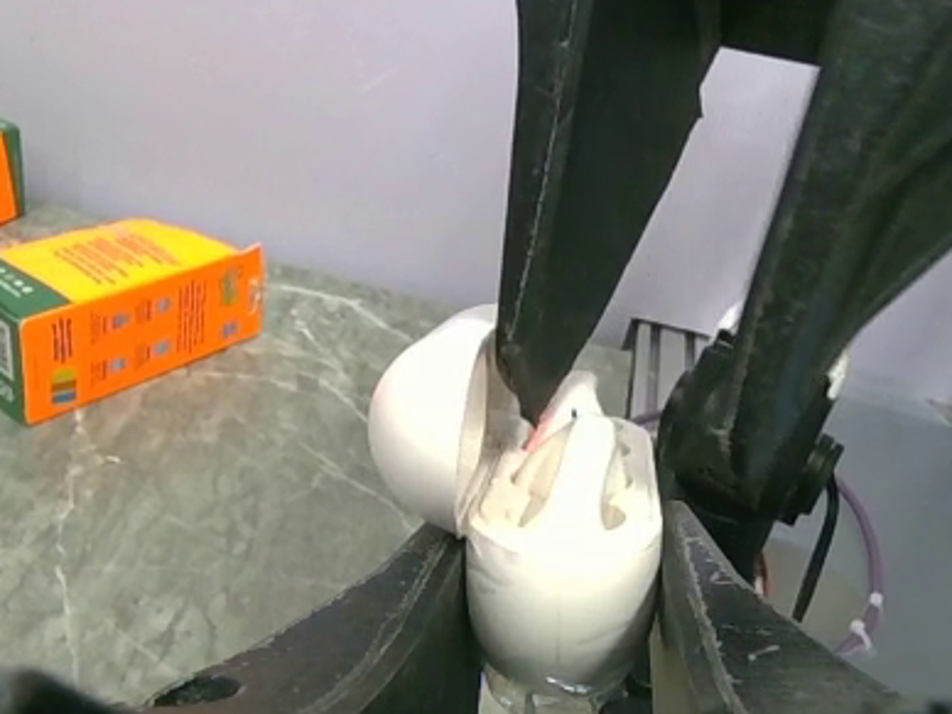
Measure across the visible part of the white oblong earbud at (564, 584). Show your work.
Real span ≈ 3.2 cm
Edges: (564, 428), (564, 690)
Apparent span = 690 - 428 = 262 px
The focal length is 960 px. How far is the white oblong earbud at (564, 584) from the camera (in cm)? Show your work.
Depth = focal length · real span / apparent span = 960 · 3.2 / 262 = 11.7 cm
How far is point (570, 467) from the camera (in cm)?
11.8
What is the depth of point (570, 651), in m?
0.112
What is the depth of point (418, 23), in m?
0.680
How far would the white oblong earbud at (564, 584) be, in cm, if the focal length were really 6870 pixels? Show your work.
Depth = focal length · real span / apparent span = 6870 · 3.2 / 262 = 83.9 cm
